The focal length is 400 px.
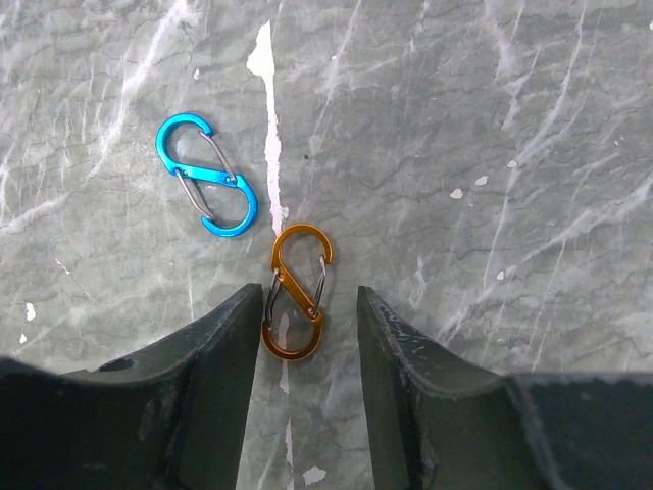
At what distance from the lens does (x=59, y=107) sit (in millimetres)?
157

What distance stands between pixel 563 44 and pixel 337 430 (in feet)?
0.563

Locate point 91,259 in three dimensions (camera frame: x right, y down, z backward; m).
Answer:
(-0.092, 0.005, -0.156)

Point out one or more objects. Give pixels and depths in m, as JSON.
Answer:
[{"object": "orange clip", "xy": [297, 294], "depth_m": 0.153}, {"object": "blue clip", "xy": [206, 190], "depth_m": 0.155}]

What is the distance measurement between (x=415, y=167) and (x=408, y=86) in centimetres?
3.2

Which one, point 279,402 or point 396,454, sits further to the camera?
point 279,402

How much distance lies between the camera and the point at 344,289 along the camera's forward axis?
154 mm

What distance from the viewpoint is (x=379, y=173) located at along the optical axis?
15.3 cm

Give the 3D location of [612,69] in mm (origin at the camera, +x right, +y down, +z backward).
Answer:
(109, -68, -151)

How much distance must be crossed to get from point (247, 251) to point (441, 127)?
0.088m

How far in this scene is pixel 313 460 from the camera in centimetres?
15.4

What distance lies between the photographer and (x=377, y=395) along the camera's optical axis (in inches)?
3.61

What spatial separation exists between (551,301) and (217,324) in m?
0.124

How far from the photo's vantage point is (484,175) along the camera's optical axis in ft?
0.499

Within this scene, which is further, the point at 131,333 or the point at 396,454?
the point at 131,333

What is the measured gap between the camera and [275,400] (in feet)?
0.506

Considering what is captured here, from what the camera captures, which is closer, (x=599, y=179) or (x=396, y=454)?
(x=396, y=454)

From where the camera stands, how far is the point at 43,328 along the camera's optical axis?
0.157 meters
